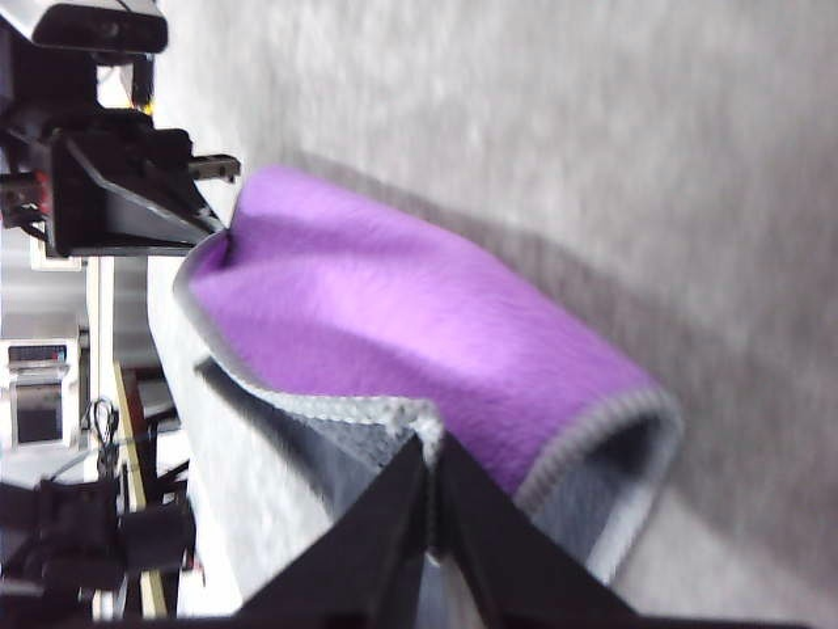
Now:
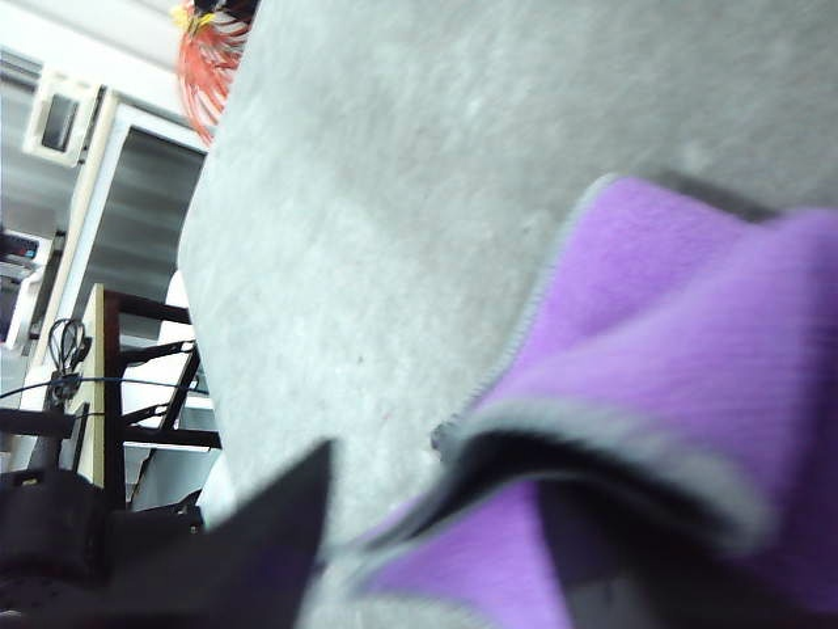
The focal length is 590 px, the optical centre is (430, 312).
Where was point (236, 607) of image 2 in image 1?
on the gripper
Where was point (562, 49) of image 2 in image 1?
[263, 120]
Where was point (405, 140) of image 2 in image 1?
[224, 193]
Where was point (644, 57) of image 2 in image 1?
[283, 121]
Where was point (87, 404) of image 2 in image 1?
[124, 464]
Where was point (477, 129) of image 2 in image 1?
[245, 178]
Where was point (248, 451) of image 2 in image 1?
[199, 440]
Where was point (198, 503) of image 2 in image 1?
[186, 494]
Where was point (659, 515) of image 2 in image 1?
on the gripper
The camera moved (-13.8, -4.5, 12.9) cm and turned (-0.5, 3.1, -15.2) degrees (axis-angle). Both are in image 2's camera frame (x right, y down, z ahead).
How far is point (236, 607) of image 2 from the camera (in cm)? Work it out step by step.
Match in image 1: it moves with the camera, so can't triangulate
Estimated depth ≈ 7.8 cm
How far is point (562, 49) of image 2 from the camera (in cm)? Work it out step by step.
Match in image 1: (263, 120)
Lens distortion: small
Without the rotation = (263, 120) rotated by (0.5, -3.1, 15.2) degrees = (286, 69)
Parallax in x = 286 − 562 = -276 px
Pixels from centre = 286 − 430 = -144 px
Depth = (focal length × move right − pixels from centre × move ahead) ÷ parallax = (590 × (-13.8) − (-144) × 12.9) ÷ (-276) = (-8142 − (-1857.6)) ÷ (-276) = -6284.4 ÷ (-276) = 22.8 cm
